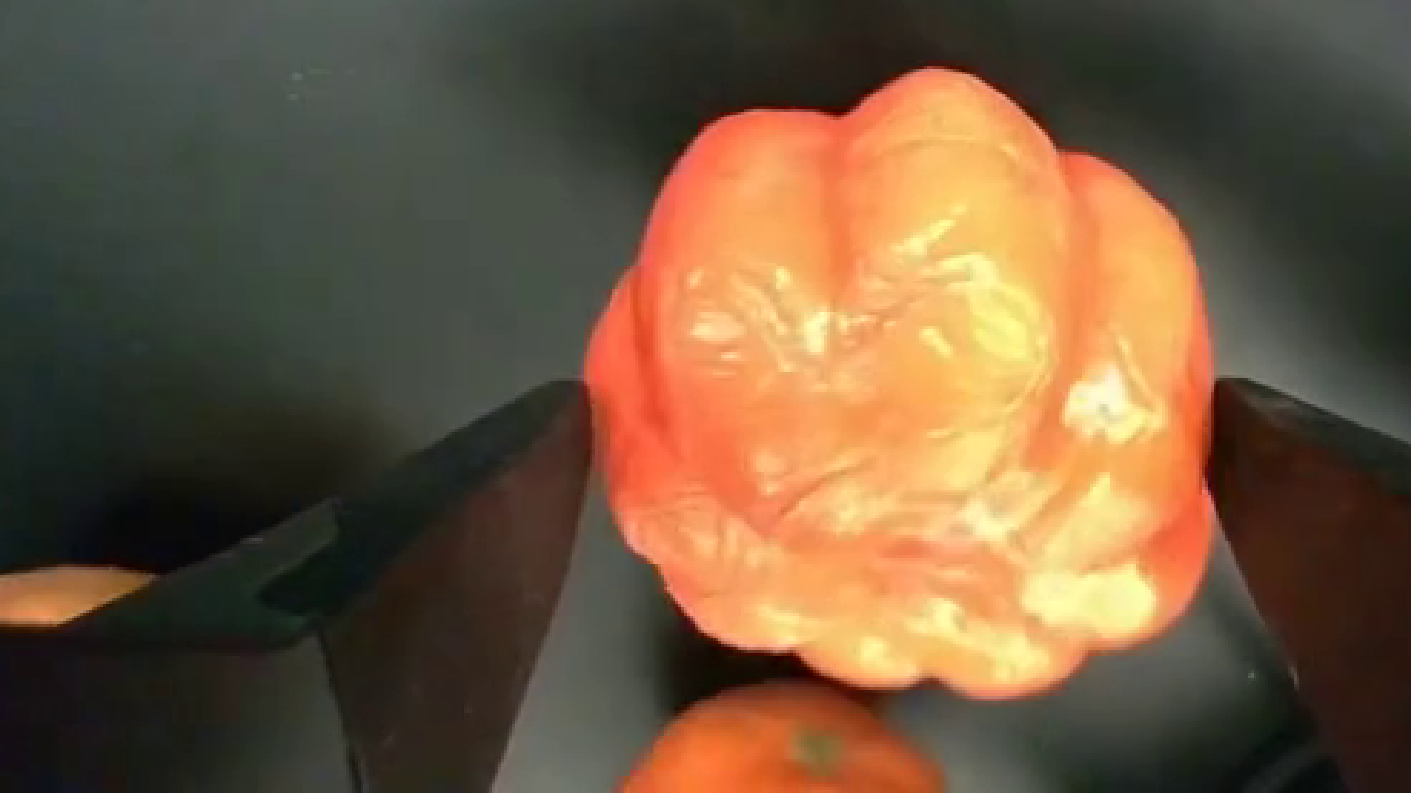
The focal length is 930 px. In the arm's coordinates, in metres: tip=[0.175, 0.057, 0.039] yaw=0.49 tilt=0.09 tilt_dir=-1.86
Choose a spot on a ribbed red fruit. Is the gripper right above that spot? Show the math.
Ribbed red fruit: pixel (908, 422)
Where the gripper would land: (918, 433)
Offset right in the image ≈ -0.002 m
Offset up in the image ≈ 0.013 m
Image right, in the arm's axes = (cos(yaw), sin(yaw)) = (cos(0.49), sin(0.49)) = (0.882, 0.471)
Image up, in the arm's axes = (-sin(yaw), cos(yaw)) = (-0.471, 0.882)
Move = offset right · image right + offset up · image up = -0.002 · (0.882, 0.471) + 0.013 · (-0.471, 0.882) = (-0.008, 0.011) m
Goal = tip + move = (0.175, 0.057) + (-0.008, 0.011) = (0.167, 0.068) m
Distance to move = √((-0.008)² + 0.011²) = 0.014 m
Lined up (within 0.02 m)? 0.014 < 0.02, so yes
